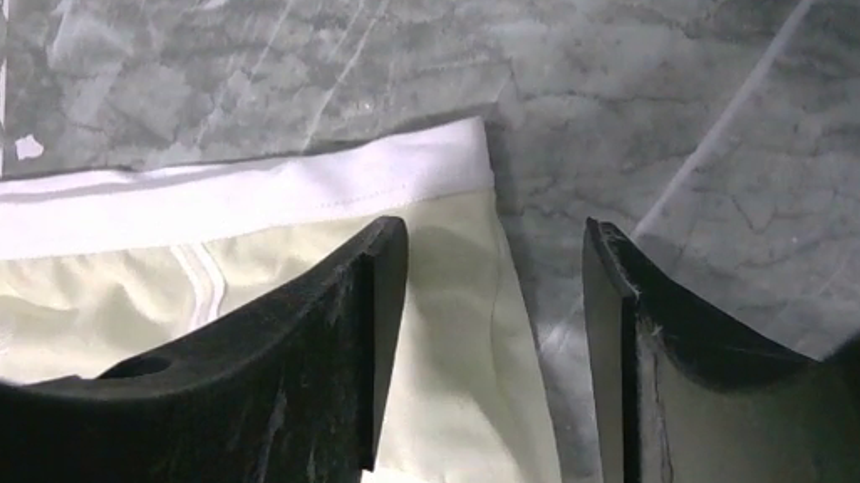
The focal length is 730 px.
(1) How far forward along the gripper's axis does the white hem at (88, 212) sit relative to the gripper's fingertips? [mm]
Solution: 26
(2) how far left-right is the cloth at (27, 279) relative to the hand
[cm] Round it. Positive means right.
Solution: -13
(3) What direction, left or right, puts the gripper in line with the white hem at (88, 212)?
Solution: left
